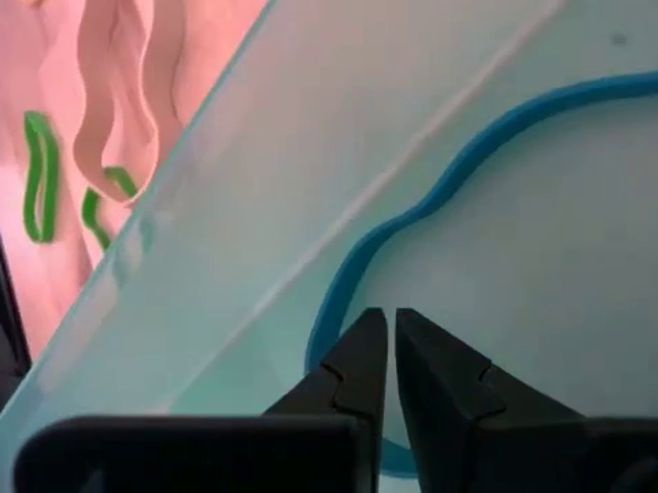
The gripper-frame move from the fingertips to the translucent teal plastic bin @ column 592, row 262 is 49 millimetres right, 15 millimetres up and 2 millimetres forward.
